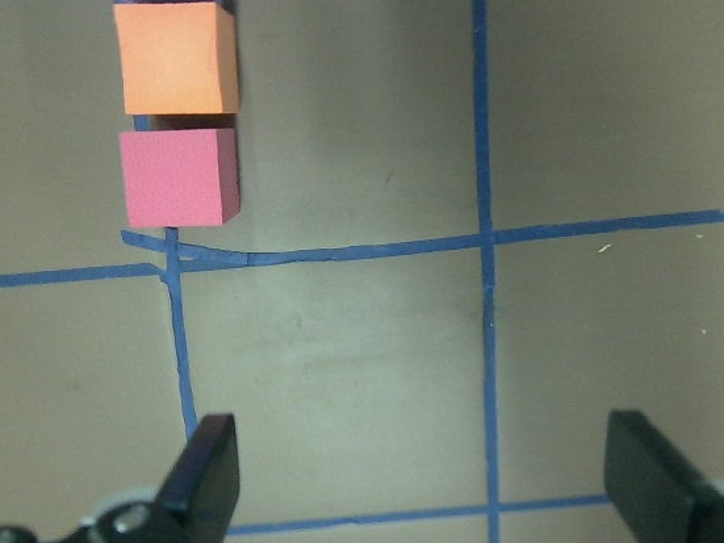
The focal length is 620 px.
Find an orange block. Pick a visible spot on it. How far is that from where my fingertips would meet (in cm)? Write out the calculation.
Where the fingertips would meet: at (421, 420), depth ≈ 15.9 cm
Orange block: at (178, 46), depth ≈ 36.2 cm
Ahead = object depth − fingertip depth = 36.2 − 15.9 = 20.3 cm
Right of the fingertips ≈ -12.9 cm
Down from the fingertips ≈ -17.1 cm
Straight-line distance = √(ahead² + right² + down²) = √(20.3² + (-12.9)² + (-17.1)²) = 29.5 cm
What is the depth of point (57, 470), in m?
0.494
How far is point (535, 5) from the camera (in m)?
0.412
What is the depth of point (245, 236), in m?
0.448
